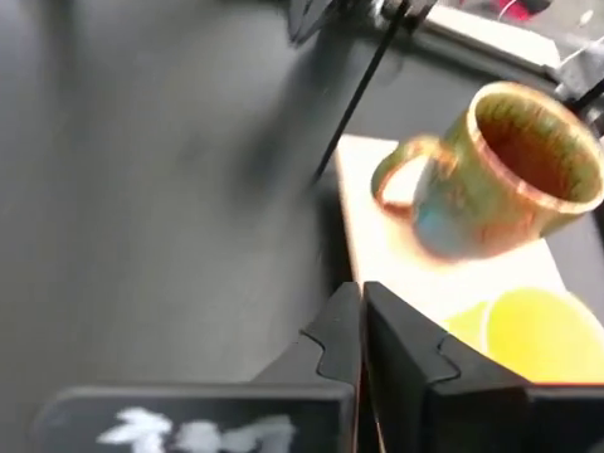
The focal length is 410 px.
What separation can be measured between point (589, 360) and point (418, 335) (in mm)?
204

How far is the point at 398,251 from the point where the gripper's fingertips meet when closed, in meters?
0.22

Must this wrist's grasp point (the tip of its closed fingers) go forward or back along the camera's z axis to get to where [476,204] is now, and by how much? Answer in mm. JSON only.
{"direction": "forward", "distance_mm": 137}

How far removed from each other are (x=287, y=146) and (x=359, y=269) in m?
0.16

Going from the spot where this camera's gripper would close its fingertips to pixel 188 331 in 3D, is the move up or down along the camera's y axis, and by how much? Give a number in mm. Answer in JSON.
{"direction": "down", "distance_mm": 54}

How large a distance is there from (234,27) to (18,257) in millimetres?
334

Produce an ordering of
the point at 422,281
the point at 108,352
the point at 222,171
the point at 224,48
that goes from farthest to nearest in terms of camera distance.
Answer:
1. the point at 224,48
2. the point at 222,171
3. the point at 422,281
4. the point at 108,352

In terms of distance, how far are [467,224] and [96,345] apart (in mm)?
252

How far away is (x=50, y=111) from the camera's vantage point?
0.34 meters

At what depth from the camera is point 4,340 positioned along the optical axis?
0.25m

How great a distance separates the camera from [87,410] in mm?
36

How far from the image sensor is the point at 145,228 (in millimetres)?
315

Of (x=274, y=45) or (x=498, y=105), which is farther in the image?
(x=274, y=45)

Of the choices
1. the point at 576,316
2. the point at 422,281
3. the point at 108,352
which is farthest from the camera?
the point at 422,281

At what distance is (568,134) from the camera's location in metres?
0.27

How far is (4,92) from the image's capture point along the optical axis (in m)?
0.34

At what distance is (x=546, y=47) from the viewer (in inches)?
27.10

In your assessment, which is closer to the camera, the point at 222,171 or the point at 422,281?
the point at 422,281

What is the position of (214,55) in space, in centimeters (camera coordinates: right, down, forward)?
(-9.2, -18.0, 43.4)

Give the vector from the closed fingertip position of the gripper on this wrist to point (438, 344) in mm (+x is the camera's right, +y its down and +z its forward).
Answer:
(8, 1, -40)

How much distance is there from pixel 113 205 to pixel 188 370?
0.451ft

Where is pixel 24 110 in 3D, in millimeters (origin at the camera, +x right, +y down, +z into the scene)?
(-222, -93, 333)

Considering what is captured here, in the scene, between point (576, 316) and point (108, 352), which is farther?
point (108, 352)

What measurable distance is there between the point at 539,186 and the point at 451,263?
88mm

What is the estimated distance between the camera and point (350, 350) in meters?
0.07

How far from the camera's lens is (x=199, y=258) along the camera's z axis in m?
0.32

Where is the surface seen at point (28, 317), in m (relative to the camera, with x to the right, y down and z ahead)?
(-0.172, 0.057, 0.261)
